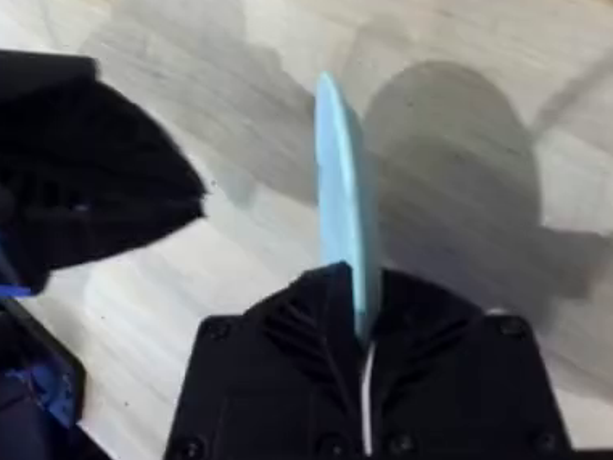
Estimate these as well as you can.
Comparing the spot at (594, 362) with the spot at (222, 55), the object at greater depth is the spot at (222, 55).
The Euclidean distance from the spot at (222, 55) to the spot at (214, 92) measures 0.02 metres.
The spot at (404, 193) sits 0.27 metres from the camera.
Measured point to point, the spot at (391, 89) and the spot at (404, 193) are 0.05 metres apart.
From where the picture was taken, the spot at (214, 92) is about 0.33 metres away.
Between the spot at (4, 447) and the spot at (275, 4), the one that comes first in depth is the spot at (275, 4).
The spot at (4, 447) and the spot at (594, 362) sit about 1.67 metres from each other.
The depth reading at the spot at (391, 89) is 0.26 metres.
